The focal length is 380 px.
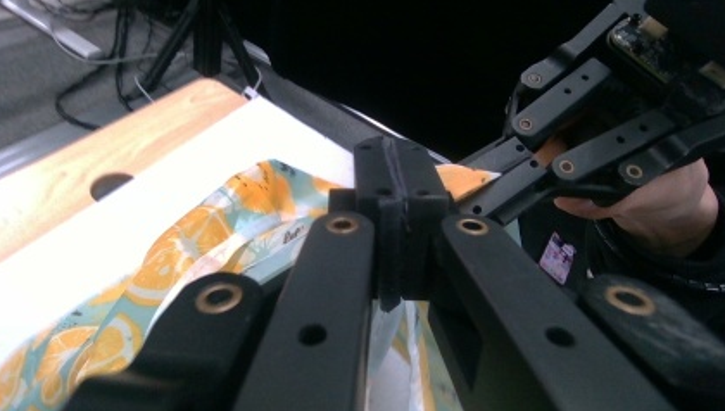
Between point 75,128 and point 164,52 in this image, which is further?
point 164,52

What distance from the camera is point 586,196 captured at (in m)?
0.15

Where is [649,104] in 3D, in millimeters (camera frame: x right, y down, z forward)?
(118, -41, 153)

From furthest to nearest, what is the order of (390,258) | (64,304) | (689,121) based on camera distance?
(64,304) → (689,121) → (390,258)

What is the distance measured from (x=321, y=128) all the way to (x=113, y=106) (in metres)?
0.76

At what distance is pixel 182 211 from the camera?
41.3cm

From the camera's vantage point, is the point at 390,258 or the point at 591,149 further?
the point at 591,149

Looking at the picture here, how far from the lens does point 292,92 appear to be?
165.6 centimetres

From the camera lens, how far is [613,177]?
144 millimetres

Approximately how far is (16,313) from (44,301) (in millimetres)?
18

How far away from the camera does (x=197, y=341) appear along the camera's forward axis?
0.05m

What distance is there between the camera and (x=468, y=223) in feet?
0.27

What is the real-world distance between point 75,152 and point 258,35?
1.26 meters

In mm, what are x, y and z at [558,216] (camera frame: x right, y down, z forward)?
(545, 31, 1041)

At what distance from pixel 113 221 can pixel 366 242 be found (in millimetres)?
395

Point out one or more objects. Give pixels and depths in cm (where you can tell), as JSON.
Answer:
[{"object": "tabletop", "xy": [125, 232], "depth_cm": 37.6}, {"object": "bag", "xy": [201, 249]}]

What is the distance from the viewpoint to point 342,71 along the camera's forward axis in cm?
144.4

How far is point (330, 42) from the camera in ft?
4.56
